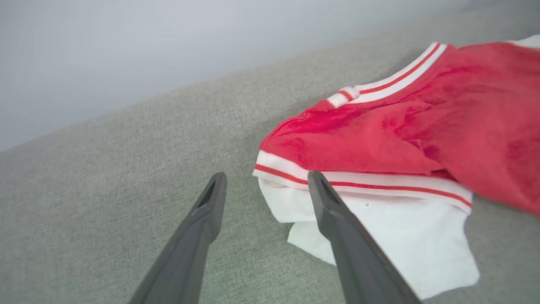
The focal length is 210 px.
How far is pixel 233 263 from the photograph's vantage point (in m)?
0.158

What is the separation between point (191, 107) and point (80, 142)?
111mm

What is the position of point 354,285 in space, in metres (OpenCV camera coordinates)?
(0.026, 0.042, 0.062)

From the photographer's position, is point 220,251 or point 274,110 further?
point 274,110

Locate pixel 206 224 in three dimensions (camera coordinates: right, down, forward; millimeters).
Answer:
(-23, 29, 76)

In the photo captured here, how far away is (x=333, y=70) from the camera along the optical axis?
0.244m

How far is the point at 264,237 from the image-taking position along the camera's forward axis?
166 mm

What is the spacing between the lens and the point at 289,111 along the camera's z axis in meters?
0.217

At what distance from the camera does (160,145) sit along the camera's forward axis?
19.8cm

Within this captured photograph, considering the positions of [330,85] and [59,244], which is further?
[330,85]

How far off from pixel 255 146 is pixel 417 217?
143 mm

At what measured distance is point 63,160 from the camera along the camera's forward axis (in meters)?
0.190

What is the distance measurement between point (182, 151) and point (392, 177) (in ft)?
0.601

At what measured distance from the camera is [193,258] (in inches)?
2.53

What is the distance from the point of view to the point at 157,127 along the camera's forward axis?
20.6 cm

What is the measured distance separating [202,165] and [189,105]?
71mm

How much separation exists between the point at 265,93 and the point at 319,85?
2.44 inches

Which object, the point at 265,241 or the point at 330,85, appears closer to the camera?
the point at 265,241

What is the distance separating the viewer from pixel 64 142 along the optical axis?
0.650 ft

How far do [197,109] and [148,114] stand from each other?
1.97 inches

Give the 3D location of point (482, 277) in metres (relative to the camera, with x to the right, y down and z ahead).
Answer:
(0.176, 0.108, 0.159)
